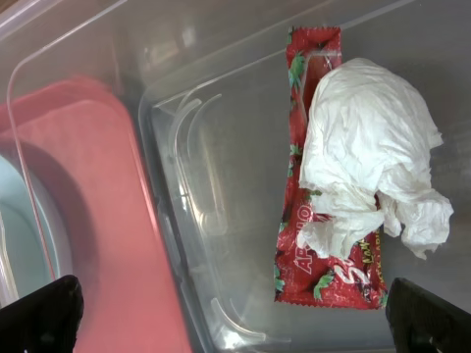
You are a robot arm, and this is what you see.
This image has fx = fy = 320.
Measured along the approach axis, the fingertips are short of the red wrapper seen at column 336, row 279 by 1.9 in.
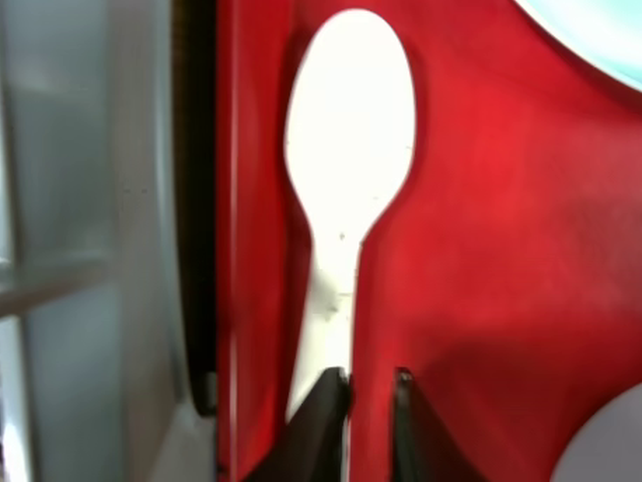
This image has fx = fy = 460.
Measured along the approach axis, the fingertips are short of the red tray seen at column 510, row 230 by 1.8 in.
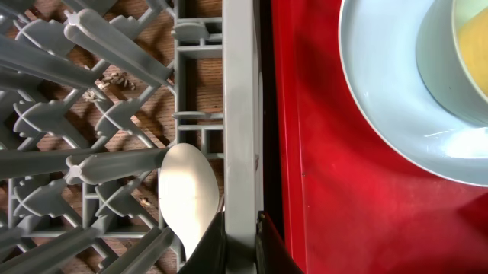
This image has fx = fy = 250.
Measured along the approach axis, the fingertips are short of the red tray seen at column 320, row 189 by 2.5 in.
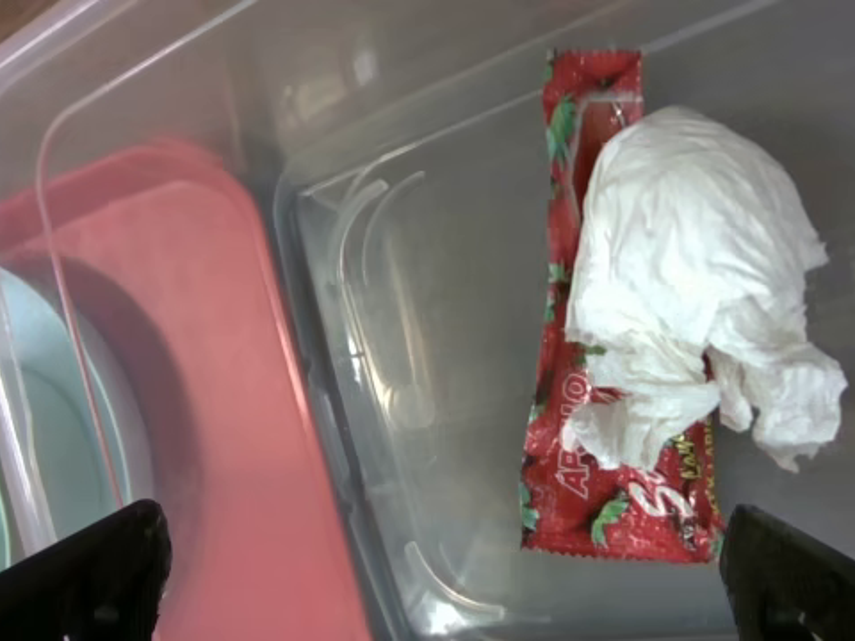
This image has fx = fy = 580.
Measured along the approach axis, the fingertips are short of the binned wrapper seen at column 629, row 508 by 1.9 in.
